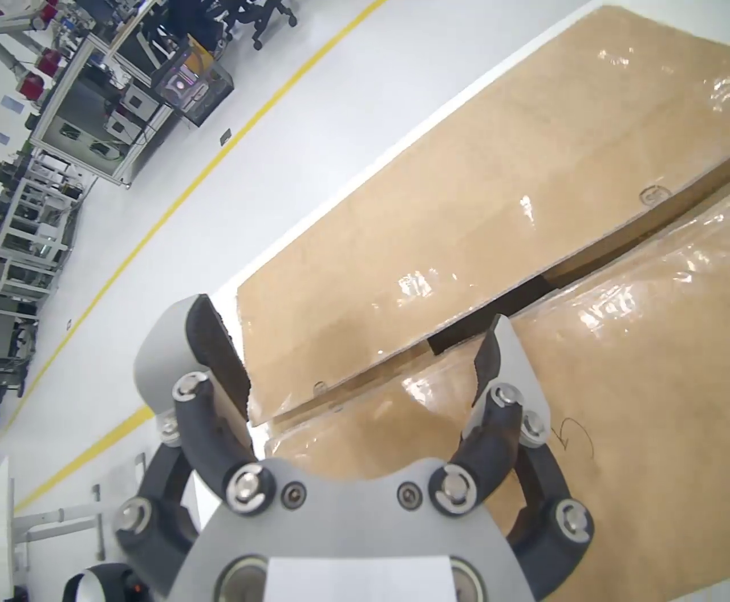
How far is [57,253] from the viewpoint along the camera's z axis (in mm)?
3377

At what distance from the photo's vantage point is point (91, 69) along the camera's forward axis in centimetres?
219.8

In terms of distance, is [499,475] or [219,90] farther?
[219,90]

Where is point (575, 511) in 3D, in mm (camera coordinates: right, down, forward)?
(54, 51, 62)

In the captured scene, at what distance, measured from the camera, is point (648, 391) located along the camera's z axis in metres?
0.090

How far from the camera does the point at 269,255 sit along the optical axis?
46.4 cm

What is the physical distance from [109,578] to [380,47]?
3063mm

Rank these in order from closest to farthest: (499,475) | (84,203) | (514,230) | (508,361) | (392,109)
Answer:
(499,475), (508,361), (514,230), (392,109), (84,203)

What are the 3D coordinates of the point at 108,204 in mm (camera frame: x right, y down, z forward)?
(-2795, -1113, 2912)

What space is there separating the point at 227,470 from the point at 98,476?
2.709 m

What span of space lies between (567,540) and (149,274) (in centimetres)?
253.8

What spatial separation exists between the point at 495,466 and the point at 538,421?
0.023 metres

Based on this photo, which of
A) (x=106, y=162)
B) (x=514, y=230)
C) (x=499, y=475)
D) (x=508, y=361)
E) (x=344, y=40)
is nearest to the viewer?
(x=499, y=475)

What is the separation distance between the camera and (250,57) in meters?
2.078

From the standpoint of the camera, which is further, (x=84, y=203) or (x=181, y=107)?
(x=84, y=203)

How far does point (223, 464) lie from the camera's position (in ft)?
0.204

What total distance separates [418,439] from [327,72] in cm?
201.0

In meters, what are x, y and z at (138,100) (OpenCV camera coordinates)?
(-1.910, -1.785, 2.211)

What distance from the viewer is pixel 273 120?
167.8cm

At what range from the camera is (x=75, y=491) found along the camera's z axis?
74.19 inches

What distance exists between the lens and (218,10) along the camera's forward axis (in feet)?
6.656

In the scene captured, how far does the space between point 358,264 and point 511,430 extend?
10.8 cm

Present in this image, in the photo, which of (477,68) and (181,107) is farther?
(181,107)
